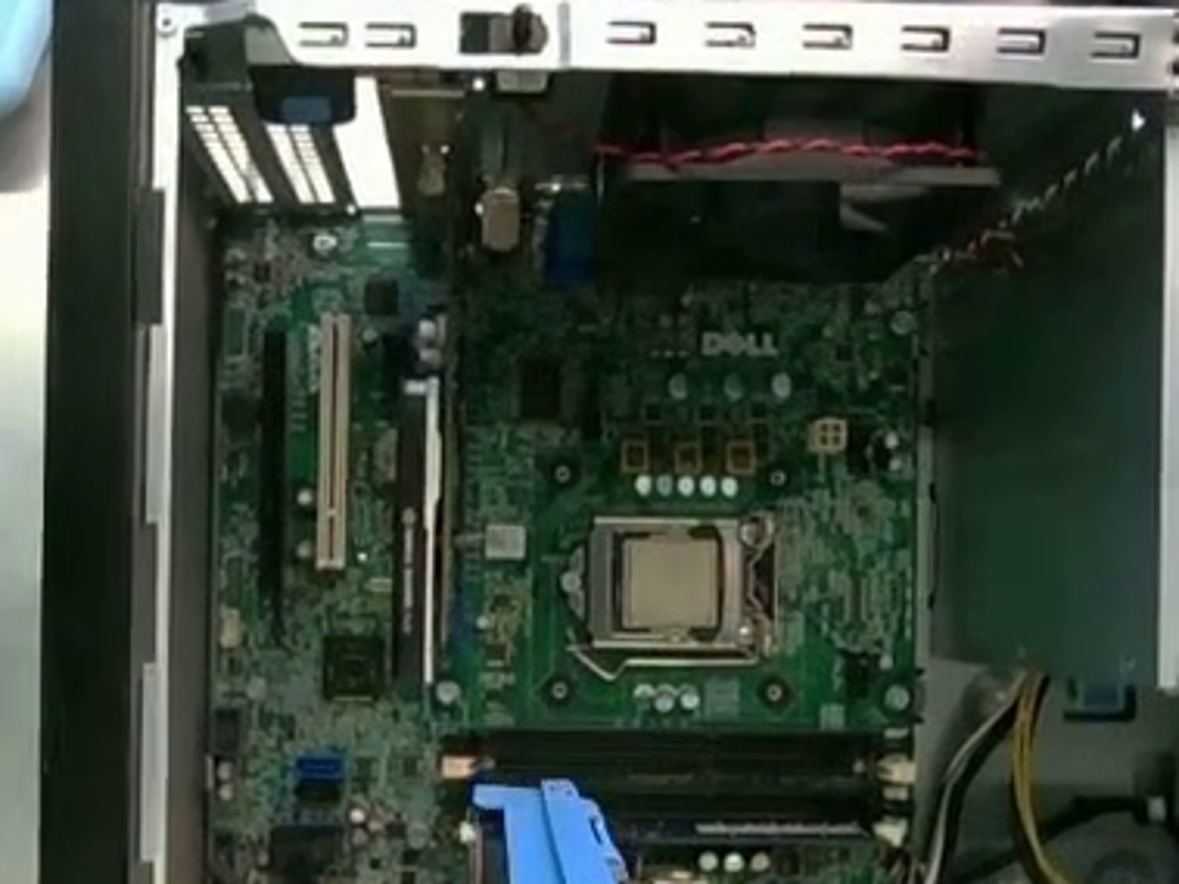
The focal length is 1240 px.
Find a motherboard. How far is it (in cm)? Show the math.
Position in the image: (549, 530)
Edges: (218, 565), (915, 577)
Size in the image = sqrt((915 - 218)^2 + (577 - 565)^2) = 697 px
Physical size: about 24.2 cm
Depth = focal length * physical size / size in the image = 1240 * 24.2 / 697 = 43.1 cm
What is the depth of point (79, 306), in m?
0.272
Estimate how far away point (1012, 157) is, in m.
0.330
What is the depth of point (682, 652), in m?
0.427
